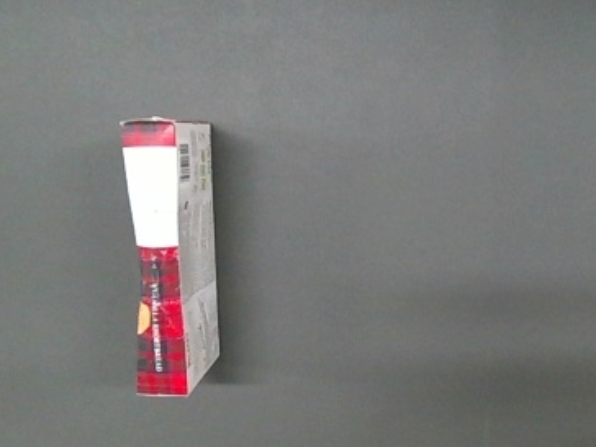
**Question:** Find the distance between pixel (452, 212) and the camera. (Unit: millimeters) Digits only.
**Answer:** 542

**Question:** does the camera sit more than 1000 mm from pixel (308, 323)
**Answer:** no

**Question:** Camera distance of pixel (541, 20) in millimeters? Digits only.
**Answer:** 513

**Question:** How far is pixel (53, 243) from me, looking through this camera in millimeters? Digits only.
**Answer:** 585

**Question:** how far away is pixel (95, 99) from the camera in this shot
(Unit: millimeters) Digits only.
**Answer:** 564

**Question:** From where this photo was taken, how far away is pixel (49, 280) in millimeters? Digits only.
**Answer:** 590

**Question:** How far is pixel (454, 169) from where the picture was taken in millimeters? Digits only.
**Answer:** 538

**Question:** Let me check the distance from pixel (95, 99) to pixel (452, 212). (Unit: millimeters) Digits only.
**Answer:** 317

